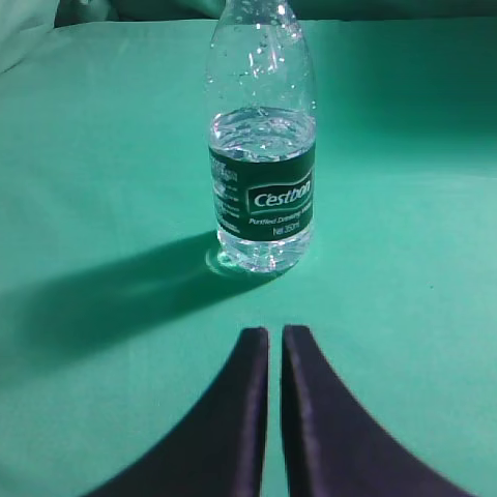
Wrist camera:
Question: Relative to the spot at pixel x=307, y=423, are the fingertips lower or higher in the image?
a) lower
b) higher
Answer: b) higher

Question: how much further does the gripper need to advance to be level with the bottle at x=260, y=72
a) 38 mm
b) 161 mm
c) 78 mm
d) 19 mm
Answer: b) 161 mm

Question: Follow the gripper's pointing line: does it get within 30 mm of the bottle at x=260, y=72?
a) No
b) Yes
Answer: a) No

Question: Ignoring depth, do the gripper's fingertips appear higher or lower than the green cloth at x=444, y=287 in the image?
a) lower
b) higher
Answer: a) lower

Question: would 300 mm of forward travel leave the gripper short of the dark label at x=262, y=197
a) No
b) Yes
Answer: a) No

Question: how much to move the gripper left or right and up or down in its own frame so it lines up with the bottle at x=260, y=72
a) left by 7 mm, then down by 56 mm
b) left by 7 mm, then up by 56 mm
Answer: b) left by 7 mm, then up by 56 mm

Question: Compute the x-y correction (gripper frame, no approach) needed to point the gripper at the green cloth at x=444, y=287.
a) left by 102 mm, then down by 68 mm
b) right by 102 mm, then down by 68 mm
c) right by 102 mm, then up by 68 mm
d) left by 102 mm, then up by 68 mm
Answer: b) right by 102 mm, then down by 68 mm

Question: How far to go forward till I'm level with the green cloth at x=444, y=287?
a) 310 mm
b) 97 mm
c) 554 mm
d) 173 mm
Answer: d) 173 mm

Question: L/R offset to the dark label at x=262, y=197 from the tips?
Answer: left by 6 mm

